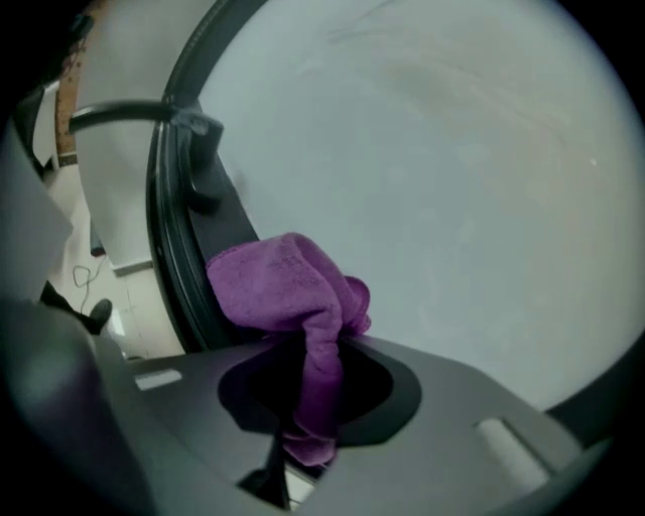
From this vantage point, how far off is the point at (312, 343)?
Approximately 8.5 cm.

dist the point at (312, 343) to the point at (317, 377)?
Close to 2.3 cm.

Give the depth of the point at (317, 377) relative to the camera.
7.9 cm or so.

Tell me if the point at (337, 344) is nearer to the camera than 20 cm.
Yes.

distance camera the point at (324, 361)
8.1 cm or so.

